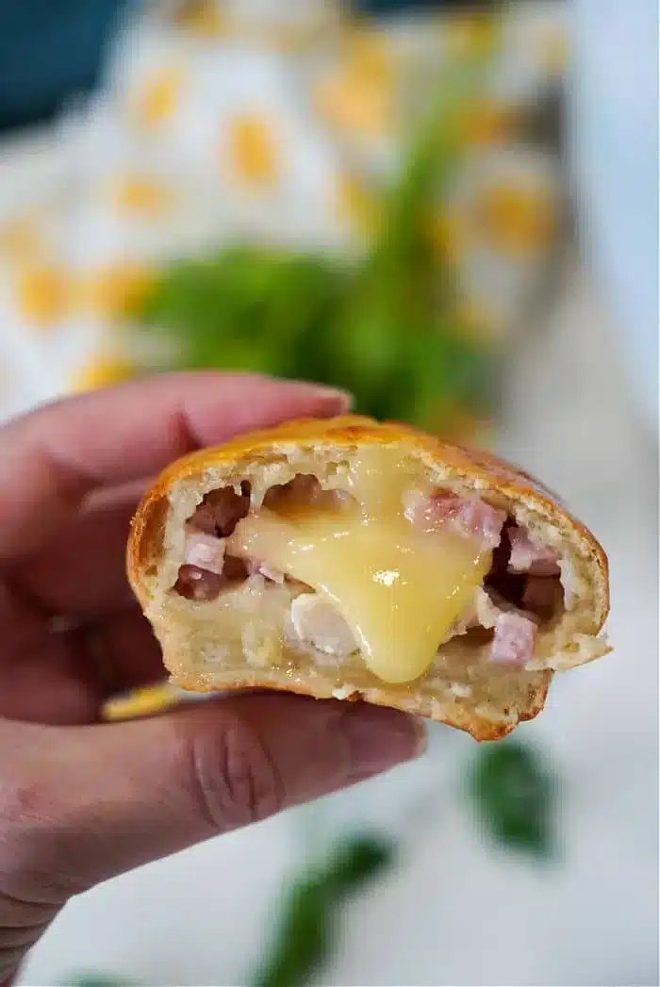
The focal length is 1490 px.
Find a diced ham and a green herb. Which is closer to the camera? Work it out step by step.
Diced ham: pixel (456, 516), depth ≈ 24.3 cm
Green herb: pixel (347, 304), depth ≈ 41.6 cm
Depths: 24.3 < 41.6
Answer: diced ham
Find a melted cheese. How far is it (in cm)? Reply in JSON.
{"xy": [375, 566], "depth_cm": 24.5}
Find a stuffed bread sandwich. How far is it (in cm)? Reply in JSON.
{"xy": [368, 574], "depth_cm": 24.5}
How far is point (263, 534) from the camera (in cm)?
24.8
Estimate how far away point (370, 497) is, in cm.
24.5
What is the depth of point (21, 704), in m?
0.314
